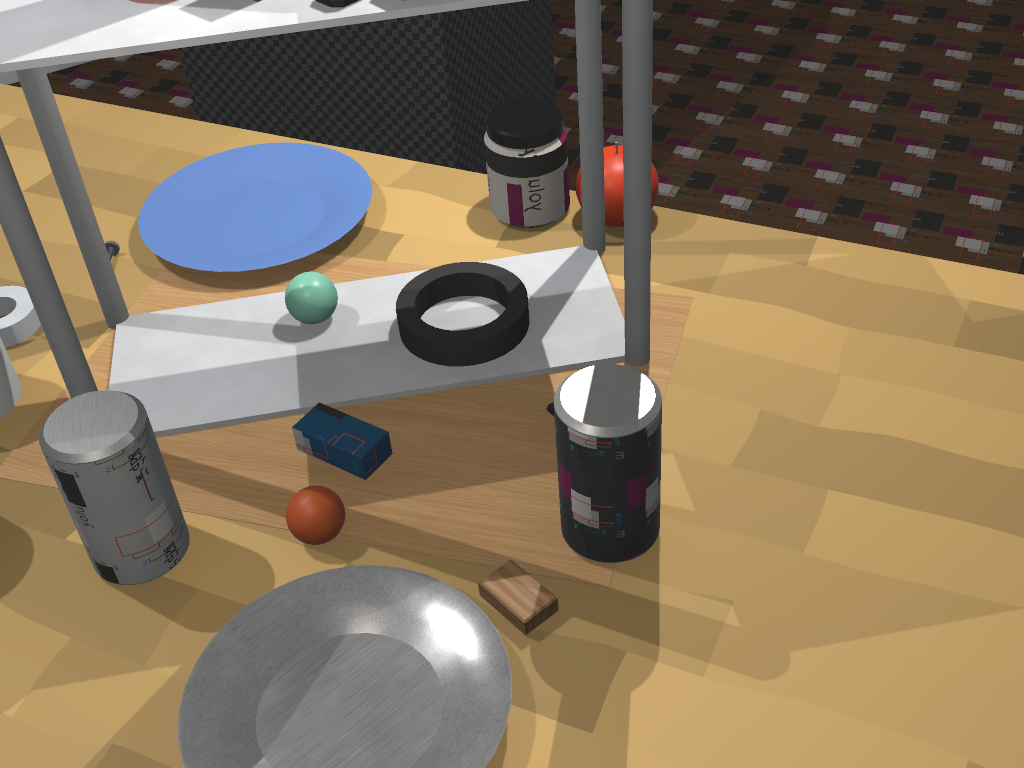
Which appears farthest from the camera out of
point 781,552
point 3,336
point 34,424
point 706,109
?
point 706,109

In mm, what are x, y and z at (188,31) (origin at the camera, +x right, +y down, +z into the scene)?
(-195, -213, 746)

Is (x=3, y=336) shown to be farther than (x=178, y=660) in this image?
Yes

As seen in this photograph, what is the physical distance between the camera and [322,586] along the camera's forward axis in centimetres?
79.1

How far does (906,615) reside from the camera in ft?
2.505

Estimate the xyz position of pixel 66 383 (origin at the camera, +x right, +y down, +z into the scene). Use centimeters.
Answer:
(-31.7, 0.0, 87.9)

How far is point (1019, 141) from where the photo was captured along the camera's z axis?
287.8cm

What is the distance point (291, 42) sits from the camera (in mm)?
2253

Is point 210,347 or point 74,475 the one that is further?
point 210,347

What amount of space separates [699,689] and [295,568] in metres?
0.278

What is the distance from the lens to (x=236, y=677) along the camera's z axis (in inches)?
29.47

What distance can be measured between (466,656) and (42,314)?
370 mm

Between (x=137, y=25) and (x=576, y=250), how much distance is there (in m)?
0.436

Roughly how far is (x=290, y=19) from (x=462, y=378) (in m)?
0.312

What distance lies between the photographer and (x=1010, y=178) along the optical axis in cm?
276.5

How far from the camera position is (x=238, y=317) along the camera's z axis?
103.0cm

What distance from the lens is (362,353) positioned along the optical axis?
983 mm
